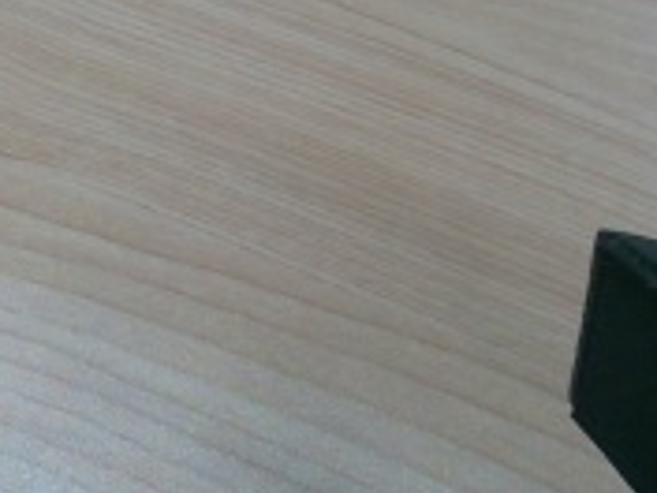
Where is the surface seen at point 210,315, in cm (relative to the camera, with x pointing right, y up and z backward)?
(-2.4, -1.4, -16.1)

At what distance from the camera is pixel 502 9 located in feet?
0.753

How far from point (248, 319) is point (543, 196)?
0.246ft

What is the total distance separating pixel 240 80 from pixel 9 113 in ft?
0.188

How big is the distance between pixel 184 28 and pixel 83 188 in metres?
0.059

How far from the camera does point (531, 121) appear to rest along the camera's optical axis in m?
0.205

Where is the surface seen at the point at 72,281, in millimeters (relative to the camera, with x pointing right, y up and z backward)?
(-52, -7, -161)

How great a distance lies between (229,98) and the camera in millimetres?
197

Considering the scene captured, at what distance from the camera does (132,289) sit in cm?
16.2

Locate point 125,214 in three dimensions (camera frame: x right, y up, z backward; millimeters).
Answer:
(-44, 7, -172)

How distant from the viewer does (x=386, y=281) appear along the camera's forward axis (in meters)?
0.172

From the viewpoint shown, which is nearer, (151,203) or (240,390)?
(240,390)

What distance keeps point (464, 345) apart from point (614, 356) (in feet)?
0.227

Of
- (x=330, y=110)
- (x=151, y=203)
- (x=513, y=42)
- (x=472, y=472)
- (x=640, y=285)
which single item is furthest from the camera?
(x=513, y=42)

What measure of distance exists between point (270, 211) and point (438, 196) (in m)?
0.038

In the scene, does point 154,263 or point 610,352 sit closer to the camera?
point 610,352

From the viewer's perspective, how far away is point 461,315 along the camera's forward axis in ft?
0.557

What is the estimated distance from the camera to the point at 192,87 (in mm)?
197

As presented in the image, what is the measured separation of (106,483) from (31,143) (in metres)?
0.083

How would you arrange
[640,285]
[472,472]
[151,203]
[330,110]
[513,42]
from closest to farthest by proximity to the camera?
[640,285]
[472,472]
[151,203]
[330,110]
[513,42]

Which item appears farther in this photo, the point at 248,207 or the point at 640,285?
the point at 248,207

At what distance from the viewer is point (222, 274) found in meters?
0.167

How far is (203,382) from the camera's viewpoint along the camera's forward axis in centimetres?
15.2
